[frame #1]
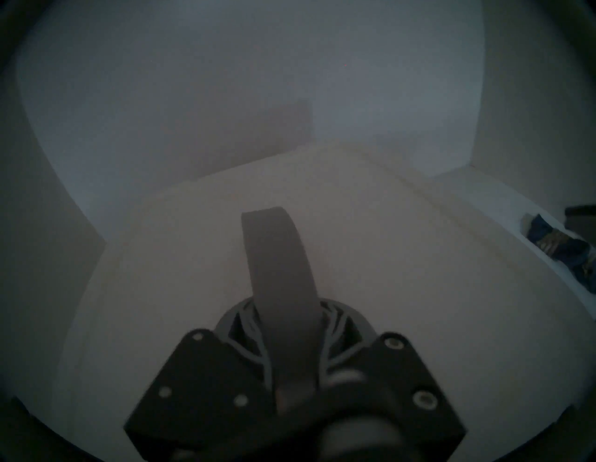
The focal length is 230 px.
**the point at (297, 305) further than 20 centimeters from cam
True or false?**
False.

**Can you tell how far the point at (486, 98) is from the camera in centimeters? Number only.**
48.2

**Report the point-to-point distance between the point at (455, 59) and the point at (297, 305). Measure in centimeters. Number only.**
64.1

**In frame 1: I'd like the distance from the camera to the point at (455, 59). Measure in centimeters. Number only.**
42.1

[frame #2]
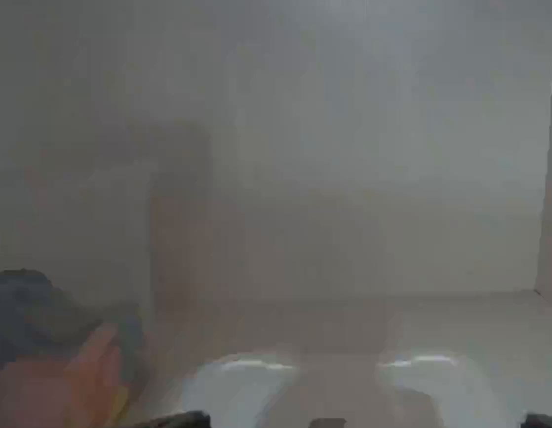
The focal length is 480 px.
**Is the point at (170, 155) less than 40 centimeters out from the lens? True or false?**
False.

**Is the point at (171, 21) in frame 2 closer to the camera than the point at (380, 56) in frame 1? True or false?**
False.

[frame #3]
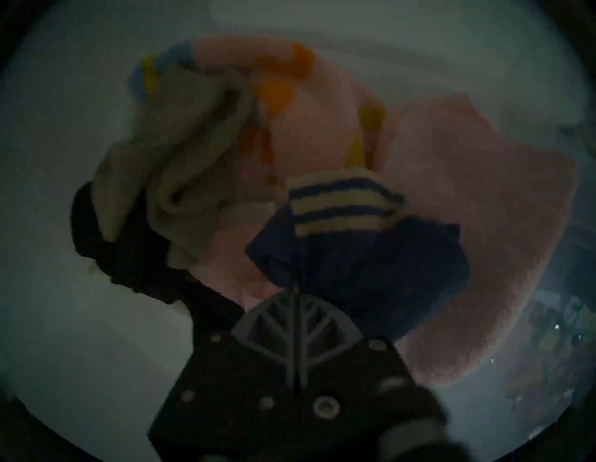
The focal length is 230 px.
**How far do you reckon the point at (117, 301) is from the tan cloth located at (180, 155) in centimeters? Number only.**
36.7

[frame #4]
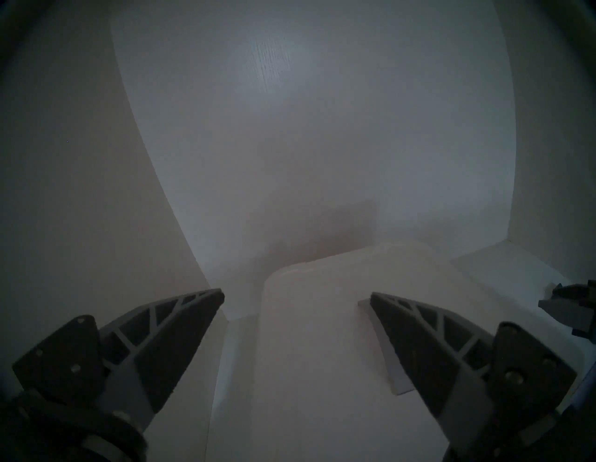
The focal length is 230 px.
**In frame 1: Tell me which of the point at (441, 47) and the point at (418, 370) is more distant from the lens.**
point at (441, 47)

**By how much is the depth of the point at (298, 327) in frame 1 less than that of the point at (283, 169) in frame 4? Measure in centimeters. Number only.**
41.7

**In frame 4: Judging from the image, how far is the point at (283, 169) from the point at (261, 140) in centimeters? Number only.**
8.1

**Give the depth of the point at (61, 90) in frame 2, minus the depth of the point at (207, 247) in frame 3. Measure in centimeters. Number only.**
55.5

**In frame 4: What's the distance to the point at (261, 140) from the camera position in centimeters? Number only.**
48.7

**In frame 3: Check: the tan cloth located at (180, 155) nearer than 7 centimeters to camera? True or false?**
False.

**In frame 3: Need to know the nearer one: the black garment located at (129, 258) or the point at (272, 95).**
point at (272, 95)

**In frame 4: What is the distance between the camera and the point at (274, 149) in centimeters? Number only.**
49.8

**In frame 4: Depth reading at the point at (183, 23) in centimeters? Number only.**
37.3

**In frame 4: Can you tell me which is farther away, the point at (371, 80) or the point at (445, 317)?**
point at (371, 80)

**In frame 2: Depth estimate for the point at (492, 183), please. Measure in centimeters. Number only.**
66.1

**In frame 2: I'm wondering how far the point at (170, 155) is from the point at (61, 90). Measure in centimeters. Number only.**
17.8

